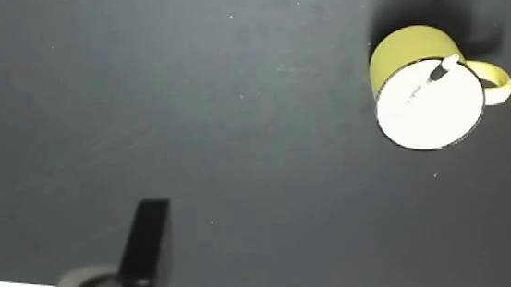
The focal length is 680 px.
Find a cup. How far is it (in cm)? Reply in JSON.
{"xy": [433, 87], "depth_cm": 58.9}
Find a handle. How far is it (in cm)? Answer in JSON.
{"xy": [487, 71], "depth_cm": 63.2}
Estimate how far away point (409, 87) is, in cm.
59.0
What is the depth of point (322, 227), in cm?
79.6
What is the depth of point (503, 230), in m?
0.79
